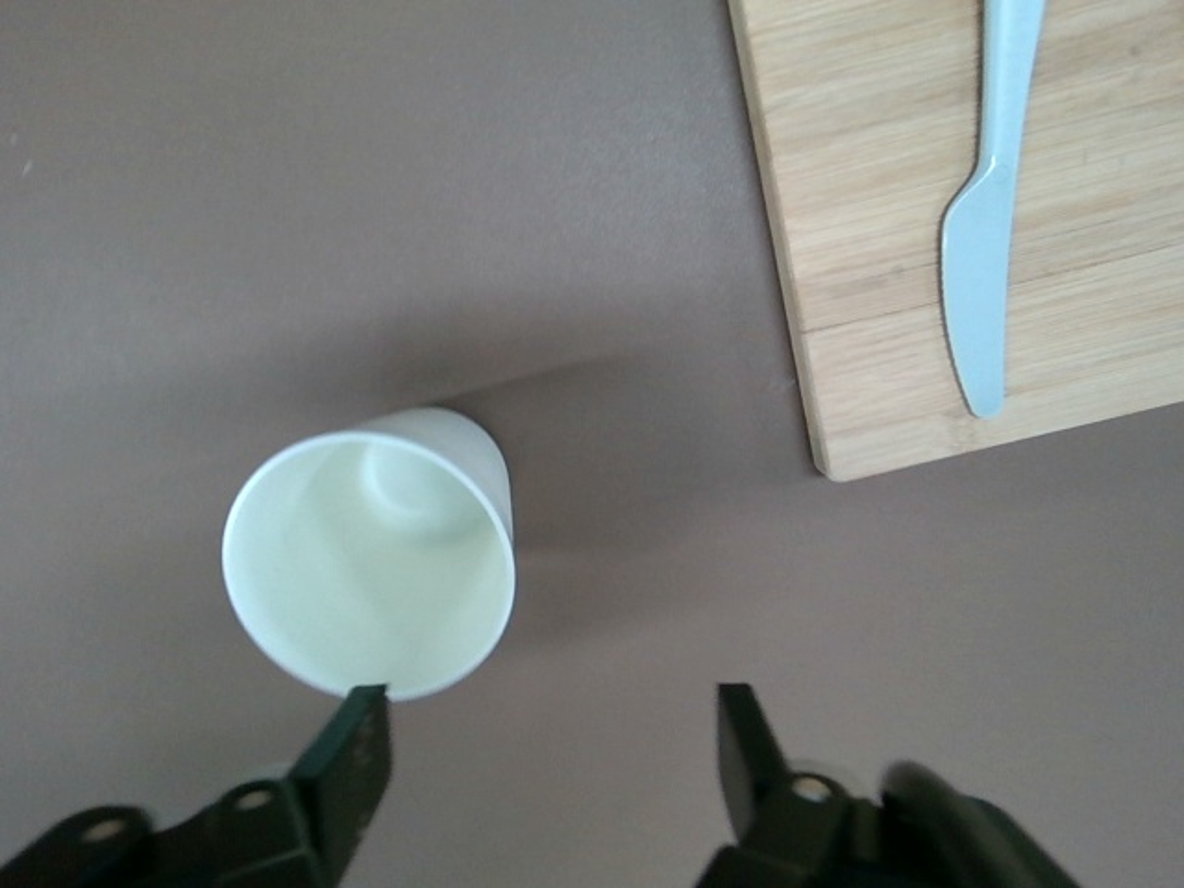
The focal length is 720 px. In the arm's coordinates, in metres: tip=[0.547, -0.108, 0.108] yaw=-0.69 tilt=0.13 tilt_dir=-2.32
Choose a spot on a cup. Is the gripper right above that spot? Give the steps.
Cup: pixel (367, 541)
Spot straight below the gripper: (566, 533)
Offset right in the picture ≈ -0.071 m
Offset up in the picture ≈ 0.004 m
Picture right, in the arm's axes = (cos(yaw), sin(yaw)) = (cos(-0.69), sin(-0.69)) = (0.771, -0.637)
Picture up, in the arm's axes = (-sin(yaw), cos(yaw)) = (0.637, 0.771)
Move = offset right · picture right + offset up · picture up = -0.071 · (0.771, -0.637) + 0.004 · (0.637, 0.771) = (-0.052, 0.048) m
New position = tip + move = (0.547, -0.108) + (-0.052, 0.048) = (0.495, -0.060) m
Length of the move = √((-0.052)² + 0.048²) = 0.071 m
Lined up (within 0.02 m)? 0.071 ≥ 0.02, so no
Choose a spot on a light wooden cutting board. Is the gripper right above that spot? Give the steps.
Light wooden cutting board: pixel (861, 87)
Spot straight below the gripper: (566, 533)
Offset right in the picture ≈ 0.095 m
Offset up in the picture ≈ 0.152 m
Picture right, in the arm's axes = (cos(yaw), sin(yaw)) = (cos(-0.69), sin(-0.69)) = (0.771, -0.637)
Picture up, in the arm's axes = (-sin(yaw), cos(yaw)) = (0.637, 0.771)
Move = offset right · picture right + offset up · picture up = 0.095 · (0.771, -0.637) + 0.152 · (0.637, 0.771) = (0.170, 0.057) m
New position = tip + move = (0.547, -0.108) + (0.170, 0.057) = (0.717, -0.051) m
Length of the move = √(0.170² + 0.057²) = 0.179 m
Lined up (within 0.02 m)? 0.179 ≥ 0.02, so no
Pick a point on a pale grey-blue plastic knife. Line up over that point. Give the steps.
Pale grey-blue plastic knife: pixel (975, 230)
Spot straight below the gripper: (566, 533)
Offset right in the picture ≈ 0.135 m
Offset up in the picture ≈ 0.109 m
Picture right, in the arm's axes = (cos(yaw), sin(yaw)) = (cos(-0.69), sin(-0.69)) = (0.771, -0.637)
Picture up, in the arm's axes = (-sin(yaw), cos(yaw)) = (0.637, 0.771)
Move = offset right · picture right + offset up · picture up = 0.135 · (0.771, -0.637) + 0.109 · (0.637, 0.771) = (0.174, -0.002) m
New position = tip + move = (0.547, -0.108) + (0.174, -0.002) = (0.721, -0.110) m
Length of the move = √(0.174² + (-0.002)²) = 0.174 m
Lined up before the move (within 0.02 m)? 0.174 ≥ 0.02, so no
